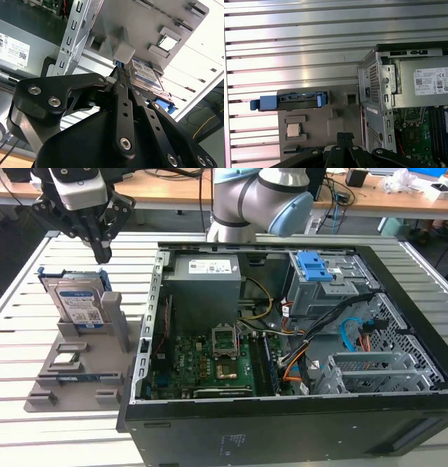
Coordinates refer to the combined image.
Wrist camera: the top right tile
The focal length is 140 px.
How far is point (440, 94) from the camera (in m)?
0.22
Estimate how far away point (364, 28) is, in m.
0.39
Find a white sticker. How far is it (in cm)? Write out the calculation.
Position in the image: (433, 81)
Edge pixels: (430, 68), (432, 94)
Apparent size = √((432 − 430)² + (94 − 68)²) = 26 px
Physical size ≈ 4.3 cm
Distance = focal length × physical size / apparent size = 140 × 4.3 / 26 = 23.2 cm
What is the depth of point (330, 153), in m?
0.10
